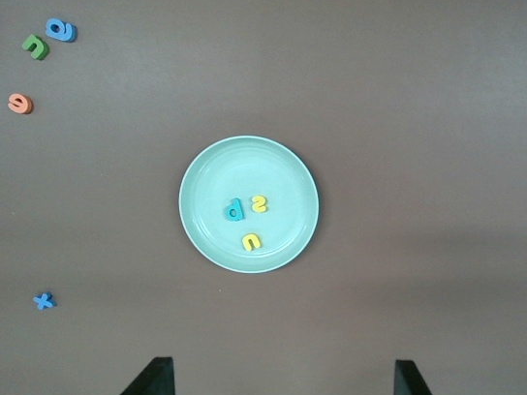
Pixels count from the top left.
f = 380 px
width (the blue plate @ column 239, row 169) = 198 mm
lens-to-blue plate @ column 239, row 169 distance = 538 mm
